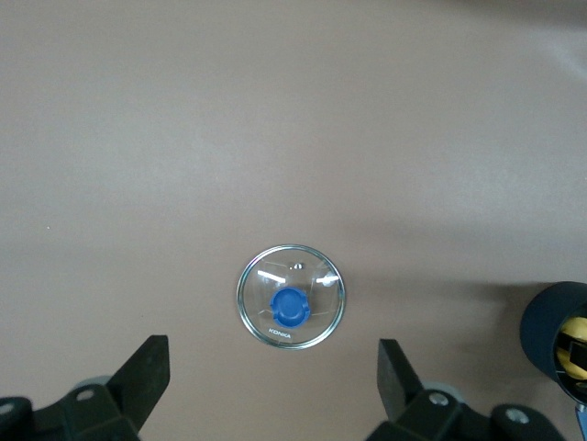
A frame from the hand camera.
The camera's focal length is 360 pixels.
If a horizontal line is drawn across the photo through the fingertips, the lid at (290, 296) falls above it.
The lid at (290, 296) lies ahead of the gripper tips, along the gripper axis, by 35.5 cm.
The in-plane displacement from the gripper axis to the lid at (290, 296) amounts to 0.1 cm to the right and 7.5 cm down.
